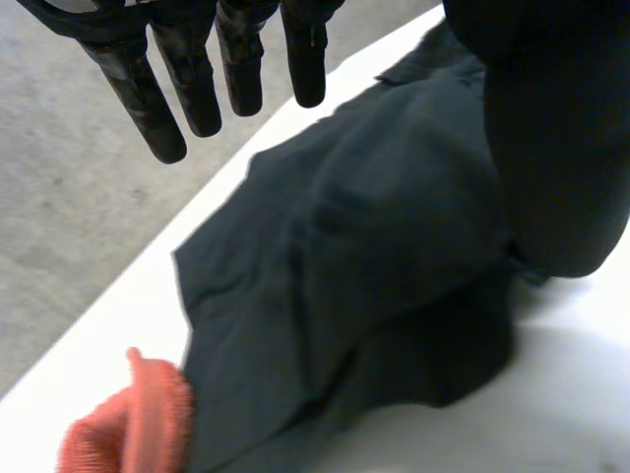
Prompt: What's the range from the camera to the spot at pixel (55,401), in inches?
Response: roughly 15.2 in

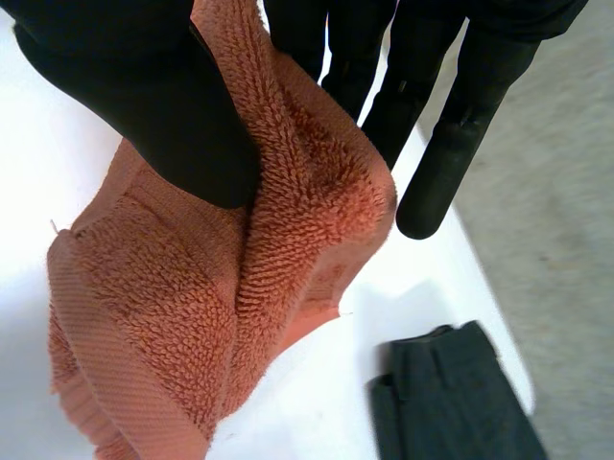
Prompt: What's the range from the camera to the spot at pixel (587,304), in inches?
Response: roughly 24.5 in

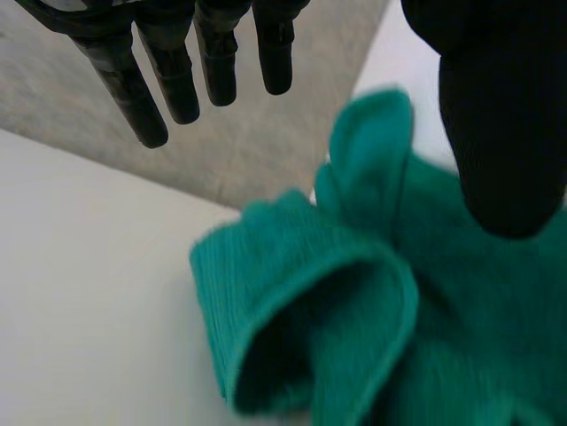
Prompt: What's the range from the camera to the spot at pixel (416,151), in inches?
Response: roughly 10.6 in

